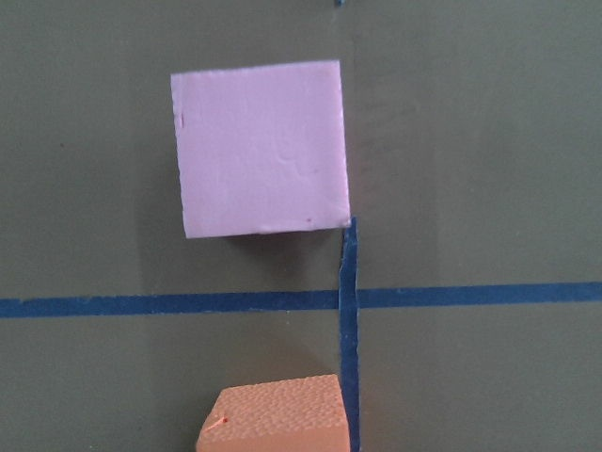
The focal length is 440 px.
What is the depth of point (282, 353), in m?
0.219
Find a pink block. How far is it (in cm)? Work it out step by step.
Position in the image: (260, 131)
Endpoints: (254, 67), (268, 233)
Size in the image = sqrt((268 - 254)^2 + (233 - 67)^2) = 167 px
Actual size ≈ 5.9 cm
Distance = focal length * actual size / size in the image = 440 * 5.9 / 167 = 15.5 cm
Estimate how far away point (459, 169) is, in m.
0.218
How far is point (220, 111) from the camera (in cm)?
15.5
